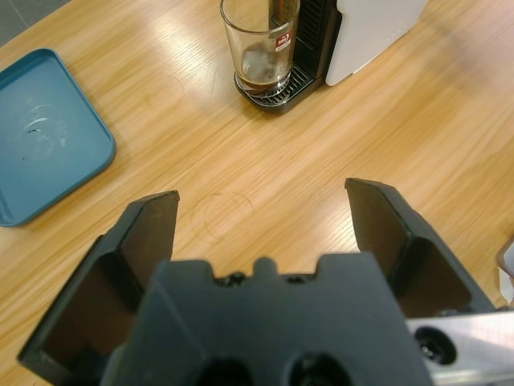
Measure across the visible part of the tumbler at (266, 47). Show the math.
Real span ~ 6.3 cm
Endpoints: (230, 47), (294, 47)
Span in pixels = 294 - 230 = 64 px
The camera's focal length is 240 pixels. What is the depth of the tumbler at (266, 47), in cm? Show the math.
Distance = focal length * real span / span in pixels = 240 * 6.3 / 64 = 23.6 cm
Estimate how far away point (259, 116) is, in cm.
31.1
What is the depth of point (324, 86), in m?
0.320
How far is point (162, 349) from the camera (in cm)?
4.3
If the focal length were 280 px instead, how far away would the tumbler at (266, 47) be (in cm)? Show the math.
Distance = focal length * real span / span in pixels = 280 * 6.3 / 64 = 27.6 cm
